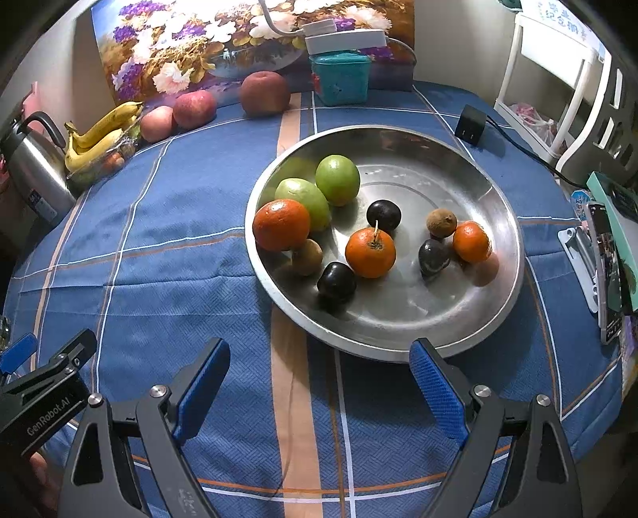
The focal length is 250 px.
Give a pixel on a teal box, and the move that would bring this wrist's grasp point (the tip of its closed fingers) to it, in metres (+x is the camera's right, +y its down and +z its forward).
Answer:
[341,78], offset (0.032, -0.309, 0.130)

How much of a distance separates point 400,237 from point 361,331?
8.8 cm

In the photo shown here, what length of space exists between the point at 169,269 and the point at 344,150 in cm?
20.6

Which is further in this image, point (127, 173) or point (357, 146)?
point (127, 173)

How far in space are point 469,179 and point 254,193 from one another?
7.99 inches

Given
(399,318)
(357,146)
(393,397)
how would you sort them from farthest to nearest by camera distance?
(357,146) → (399,318) → (393,397)

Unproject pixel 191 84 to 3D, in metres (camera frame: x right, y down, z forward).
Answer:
(-0.223, -0.335, 0.291)

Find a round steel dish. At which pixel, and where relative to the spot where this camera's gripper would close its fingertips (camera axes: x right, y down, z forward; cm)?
[471, 319], offset (10.5, -0.5, 1.5)

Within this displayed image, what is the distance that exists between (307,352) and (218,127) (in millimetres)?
336

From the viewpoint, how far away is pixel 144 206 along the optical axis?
0.780 feet

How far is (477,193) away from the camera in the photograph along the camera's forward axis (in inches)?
7.52

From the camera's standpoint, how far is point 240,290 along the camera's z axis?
0.181 m

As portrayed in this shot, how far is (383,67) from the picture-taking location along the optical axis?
295mm

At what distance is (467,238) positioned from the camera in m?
0.159

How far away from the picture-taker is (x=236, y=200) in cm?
21.9

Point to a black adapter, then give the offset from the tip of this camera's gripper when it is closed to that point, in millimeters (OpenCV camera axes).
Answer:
[471, 124], offset (200, -233, 100)

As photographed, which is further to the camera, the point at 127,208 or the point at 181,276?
the point at 127,208

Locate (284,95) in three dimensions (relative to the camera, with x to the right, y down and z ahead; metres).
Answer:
(-0.047, -0.253, 0.276)

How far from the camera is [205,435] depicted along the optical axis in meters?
0.133

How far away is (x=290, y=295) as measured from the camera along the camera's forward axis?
0.155 metres
